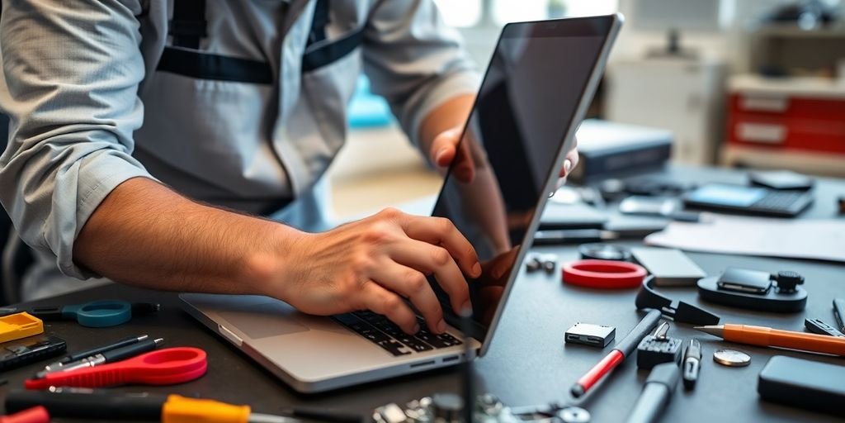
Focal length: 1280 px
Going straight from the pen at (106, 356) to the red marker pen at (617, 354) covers 16.4 inches.
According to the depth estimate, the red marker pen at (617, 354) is 41.5 inches from the camera.
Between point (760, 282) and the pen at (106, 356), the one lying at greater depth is point (760, 282).
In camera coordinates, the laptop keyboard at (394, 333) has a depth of 42.7 inches.
